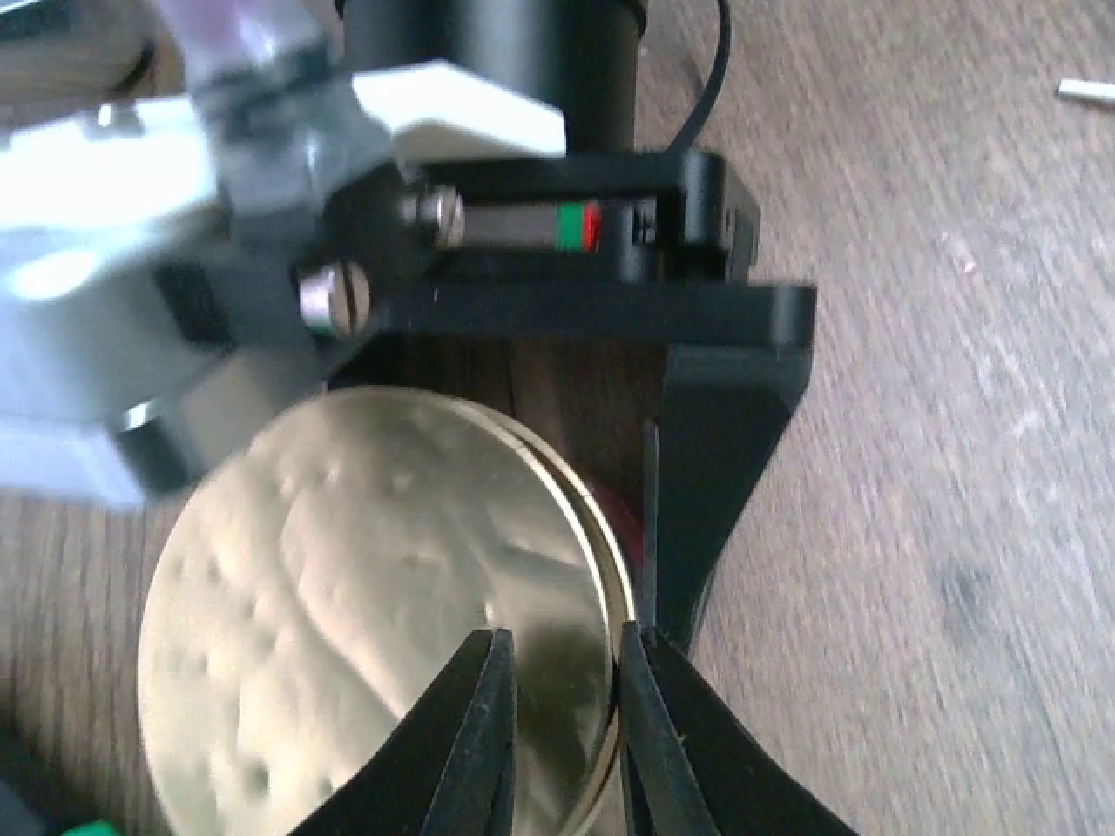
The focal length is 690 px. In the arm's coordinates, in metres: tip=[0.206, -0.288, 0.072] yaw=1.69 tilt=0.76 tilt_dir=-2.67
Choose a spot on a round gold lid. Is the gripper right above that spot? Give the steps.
Round gold lid: pixel (385, 523)
Going straight down, the gripper lands at: (568, 672)
Error right in the picture ~ -0.029 m
Error up in the picture ~ 0.023 m
Picture right, in the arm's axes = (cos(yaw), sin(yaw)) = (cos(1.69), sin(1.69)) = (-0.119, 0.993)
Picture up, in the arm's axes = (-sin(yaw), cos(yaw)) = (-0.993, -0.119)
Move = error right * picture right + error up * picture up = -0.029 * (-0.119, 0.993) + 0.023 * (-0.993, -0.119) = (-0.019, -0.032) m
Target = tip + move = (0.206, -0.288) + (-0.019, -0.032) = (0.187, -0.320) m
Length of the move = sqrt((-0.019)**2 + (-0.032)**2) = 0.037 m
Lined up (within 0.02 m)? 0.037 >= 0.02, so no
